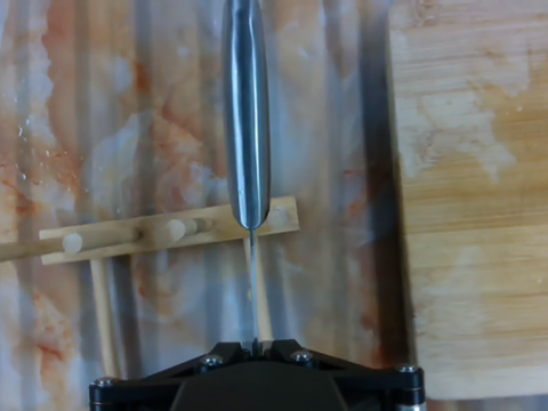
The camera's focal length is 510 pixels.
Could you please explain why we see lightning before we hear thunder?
Light travels through air much faster than sound does.
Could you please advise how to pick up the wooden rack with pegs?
Gently, by its solid wooden bar.
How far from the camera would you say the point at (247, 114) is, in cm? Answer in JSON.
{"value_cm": 16.1}
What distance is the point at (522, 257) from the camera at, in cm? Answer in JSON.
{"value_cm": 30.1}
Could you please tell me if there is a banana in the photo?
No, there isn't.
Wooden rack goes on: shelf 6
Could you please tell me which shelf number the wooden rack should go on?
Shelf 6.
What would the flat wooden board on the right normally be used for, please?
Cutting or preparing food.
